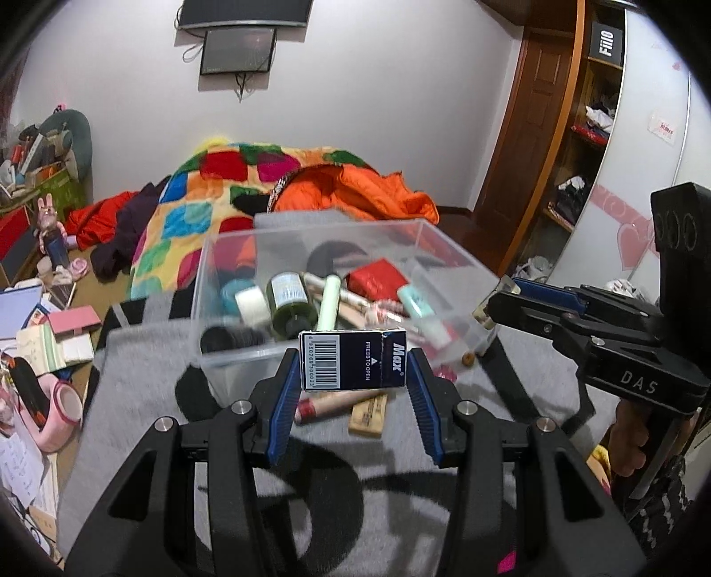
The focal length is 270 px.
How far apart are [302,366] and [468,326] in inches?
6.01

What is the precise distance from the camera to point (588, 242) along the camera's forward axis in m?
0.921

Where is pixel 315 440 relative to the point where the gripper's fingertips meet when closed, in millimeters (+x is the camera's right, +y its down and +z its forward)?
(-28, 74, 39)

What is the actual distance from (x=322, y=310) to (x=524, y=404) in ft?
0.709

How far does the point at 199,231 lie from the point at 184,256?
0.097 m

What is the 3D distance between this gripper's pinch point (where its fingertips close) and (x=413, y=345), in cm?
7.7

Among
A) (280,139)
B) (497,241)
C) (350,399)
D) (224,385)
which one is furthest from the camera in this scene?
(497,241)

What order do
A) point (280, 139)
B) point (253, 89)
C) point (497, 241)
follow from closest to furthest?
point (253, 89) → point (280, 139) → point (497, 241)

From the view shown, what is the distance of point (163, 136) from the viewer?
1129 millimetres

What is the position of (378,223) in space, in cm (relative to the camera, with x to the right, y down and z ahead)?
(2.6, -7.3, 30.9)

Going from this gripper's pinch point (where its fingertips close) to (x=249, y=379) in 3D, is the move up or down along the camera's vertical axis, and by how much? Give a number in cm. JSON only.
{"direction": "down", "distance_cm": 2.3}

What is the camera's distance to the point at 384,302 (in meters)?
0.266

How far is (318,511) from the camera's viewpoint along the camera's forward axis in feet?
0.414

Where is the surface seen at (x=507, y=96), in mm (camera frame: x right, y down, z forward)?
(1314, -1653, 1659)

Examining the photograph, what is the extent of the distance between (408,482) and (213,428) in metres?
0.147

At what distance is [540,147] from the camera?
1.544m

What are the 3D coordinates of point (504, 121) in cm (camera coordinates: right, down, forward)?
(129.0, -143.2, 179.3)

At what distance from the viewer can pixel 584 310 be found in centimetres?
13.3

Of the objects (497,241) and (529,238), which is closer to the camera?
(529,238)

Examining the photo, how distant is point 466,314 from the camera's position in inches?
7.77

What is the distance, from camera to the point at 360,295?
0.294m

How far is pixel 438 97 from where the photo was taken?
1.611 metres

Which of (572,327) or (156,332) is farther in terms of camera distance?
(156,332)

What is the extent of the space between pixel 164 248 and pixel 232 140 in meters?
1.253

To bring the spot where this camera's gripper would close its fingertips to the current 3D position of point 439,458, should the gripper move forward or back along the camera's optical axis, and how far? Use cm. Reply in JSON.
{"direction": "back", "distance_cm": 6.7}

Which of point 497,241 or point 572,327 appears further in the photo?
point 497,241

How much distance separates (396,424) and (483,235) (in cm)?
239.5
